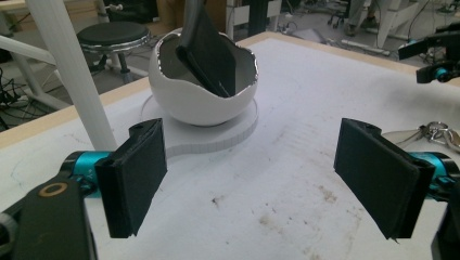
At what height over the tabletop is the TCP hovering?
I'd estimate 12.5 centimetres.
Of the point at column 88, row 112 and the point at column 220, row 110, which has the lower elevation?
The point at column 220, row 110 is lower.
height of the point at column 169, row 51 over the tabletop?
It's 10.3 centimetres up.
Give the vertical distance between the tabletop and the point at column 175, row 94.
Its height is 7.5 centimetres.
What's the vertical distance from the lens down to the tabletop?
It's 20.1 centimetres up.
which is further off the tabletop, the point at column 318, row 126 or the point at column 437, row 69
It's the point at column 437, row 69.
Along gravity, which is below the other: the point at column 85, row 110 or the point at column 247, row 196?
It's the point at column 247, row 196.
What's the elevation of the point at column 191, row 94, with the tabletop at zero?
Its height is 7.8 centimetres.
